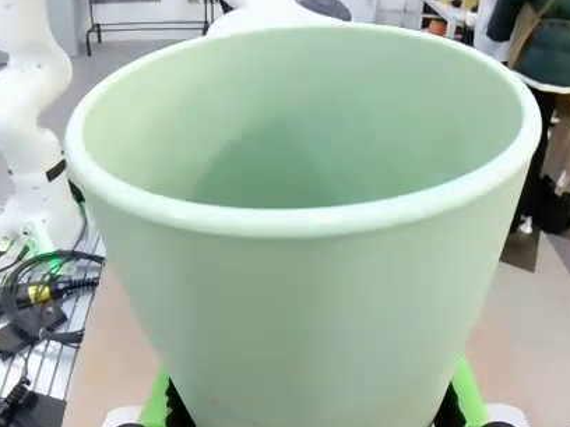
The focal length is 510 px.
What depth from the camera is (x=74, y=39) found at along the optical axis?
11.768 feet

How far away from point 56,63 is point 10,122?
14.6 cm

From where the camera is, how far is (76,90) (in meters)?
3.159

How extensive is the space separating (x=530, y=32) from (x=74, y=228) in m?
1.666

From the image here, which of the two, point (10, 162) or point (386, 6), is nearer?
point (10, 162)

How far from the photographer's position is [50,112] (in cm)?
289.2

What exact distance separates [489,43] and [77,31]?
10.031 feet

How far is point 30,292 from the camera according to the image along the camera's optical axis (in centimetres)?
84.4

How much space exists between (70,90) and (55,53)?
262.8 centimetres

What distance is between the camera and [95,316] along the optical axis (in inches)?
26.53

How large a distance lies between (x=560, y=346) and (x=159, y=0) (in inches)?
143.16

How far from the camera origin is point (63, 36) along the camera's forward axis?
140.39 inches

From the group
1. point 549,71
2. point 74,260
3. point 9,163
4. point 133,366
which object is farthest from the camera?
point 549,71

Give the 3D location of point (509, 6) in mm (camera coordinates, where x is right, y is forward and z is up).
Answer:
(861, 1711, 807)

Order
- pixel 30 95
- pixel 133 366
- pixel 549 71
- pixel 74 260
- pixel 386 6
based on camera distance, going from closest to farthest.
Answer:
pixel 133 366 → pixel 30 95 → pixel 74 260 → pixel 549 71 → pixel 386 6

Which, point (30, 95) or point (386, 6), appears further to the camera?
point (386, 6)

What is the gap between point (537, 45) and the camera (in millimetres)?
1642

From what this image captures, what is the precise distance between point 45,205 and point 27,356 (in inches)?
11.32

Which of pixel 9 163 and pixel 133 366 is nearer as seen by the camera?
pixel 133 366

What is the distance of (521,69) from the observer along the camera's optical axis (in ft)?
5.641

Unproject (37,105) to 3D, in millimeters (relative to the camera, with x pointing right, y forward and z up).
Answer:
(-426, 782, 184)

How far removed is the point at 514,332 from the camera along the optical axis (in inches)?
70.29

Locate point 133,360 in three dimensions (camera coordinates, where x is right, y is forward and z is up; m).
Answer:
(-0.198, 0.620, -0.191)
